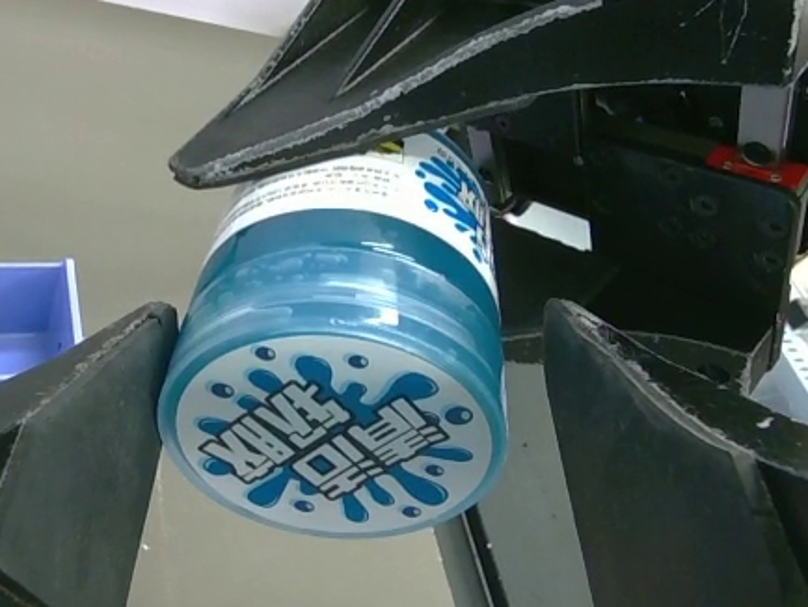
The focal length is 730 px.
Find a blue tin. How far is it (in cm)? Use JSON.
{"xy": [332, 399], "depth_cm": 12.4}
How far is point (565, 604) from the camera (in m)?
0.50
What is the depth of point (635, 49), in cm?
13.1
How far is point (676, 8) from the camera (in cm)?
12.4
